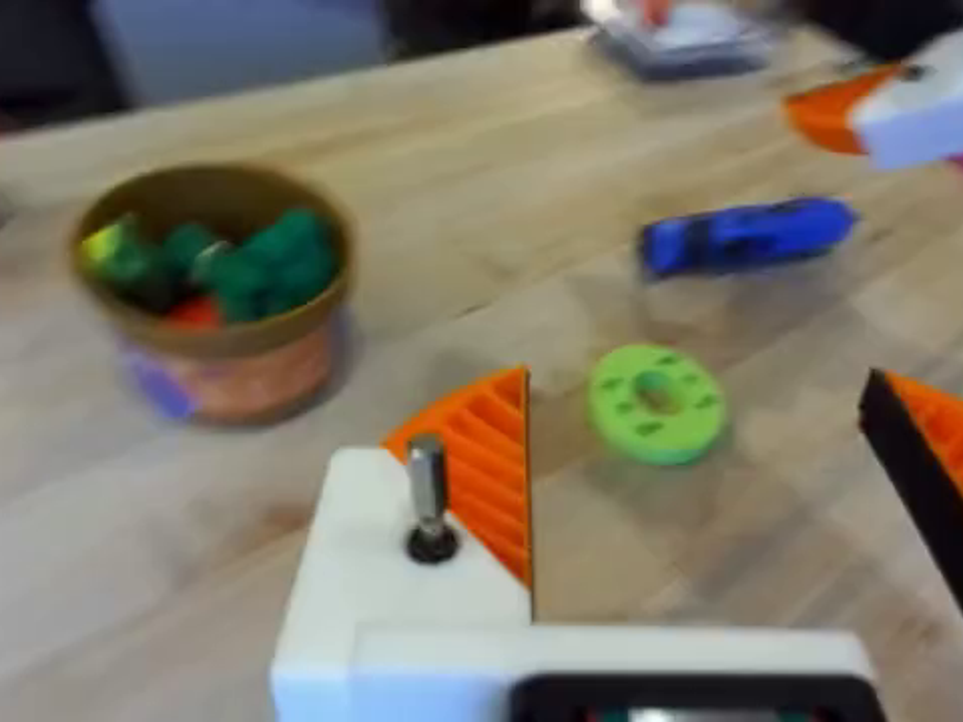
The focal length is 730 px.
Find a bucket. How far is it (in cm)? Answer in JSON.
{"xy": [243, 372], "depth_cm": 37.1}
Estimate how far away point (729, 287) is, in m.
0.591
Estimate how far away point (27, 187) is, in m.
0.519
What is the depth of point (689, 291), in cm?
58.0
